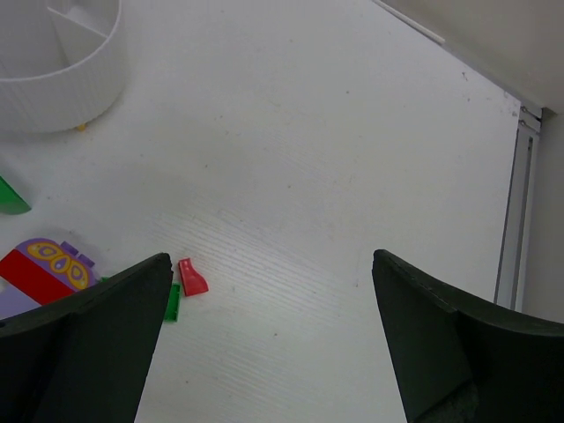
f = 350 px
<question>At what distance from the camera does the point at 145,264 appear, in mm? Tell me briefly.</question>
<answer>The scene depth at the point at 145,264 is 126 mm.</answer>
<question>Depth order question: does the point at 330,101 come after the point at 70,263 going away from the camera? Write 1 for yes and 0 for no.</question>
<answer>1</answer>
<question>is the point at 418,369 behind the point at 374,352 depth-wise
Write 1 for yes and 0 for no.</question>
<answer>0</answer>
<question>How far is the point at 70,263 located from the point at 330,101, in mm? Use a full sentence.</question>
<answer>The actual distance between the point at 70,263 and the point at 330,101 is close to 317 mm.</answer>
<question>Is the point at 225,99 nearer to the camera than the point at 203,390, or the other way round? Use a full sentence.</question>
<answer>Of the point at 203,390 and the point at 225,99, the camera is closer to the point at 203,390.</answer>
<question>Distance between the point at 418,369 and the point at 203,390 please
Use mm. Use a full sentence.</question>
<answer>From the point at 418,369 to the point at 203,390 it is 240 mm.</answer>
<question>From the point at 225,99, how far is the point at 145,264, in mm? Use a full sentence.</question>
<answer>The actual distance between the point at 225,99 and the point at 145,264 is close to 281 mm.</answer>
